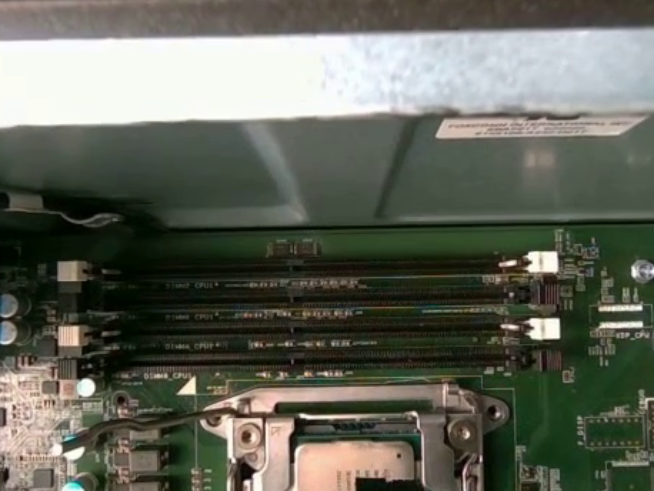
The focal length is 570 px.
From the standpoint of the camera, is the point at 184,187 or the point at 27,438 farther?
the point at 27,438

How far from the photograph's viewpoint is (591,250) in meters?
0.189

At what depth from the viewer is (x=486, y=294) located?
18.6cm

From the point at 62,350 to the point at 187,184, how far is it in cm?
7.5

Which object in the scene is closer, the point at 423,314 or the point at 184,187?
the point at 184,187

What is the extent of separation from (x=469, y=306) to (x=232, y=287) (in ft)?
0.262

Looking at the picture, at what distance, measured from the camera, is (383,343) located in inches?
7.37

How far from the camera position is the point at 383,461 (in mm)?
177

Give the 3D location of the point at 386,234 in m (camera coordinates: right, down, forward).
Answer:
(0.020, -0.003, 0.191)

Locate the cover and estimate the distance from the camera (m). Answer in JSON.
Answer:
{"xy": [354, 423], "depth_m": 0.185}

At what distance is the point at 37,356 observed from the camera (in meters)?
0.193

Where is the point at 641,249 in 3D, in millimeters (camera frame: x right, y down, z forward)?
(108, 1, 188)

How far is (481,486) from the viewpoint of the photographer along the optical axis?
17.9 centimetres

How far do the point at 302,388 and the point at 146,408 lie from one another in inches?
2.10

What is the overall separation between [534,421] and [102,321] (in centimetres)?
14.8

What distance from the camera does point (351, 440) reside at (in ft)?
0.589

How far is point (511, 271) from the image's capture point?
0.186m
